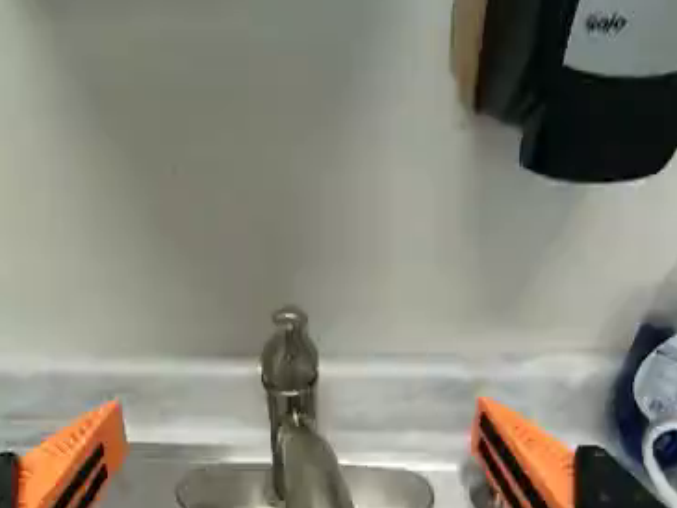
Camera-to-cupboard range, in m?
Cupboard not visible

Camera-to-soap dispenser range, in m?
0.25 m

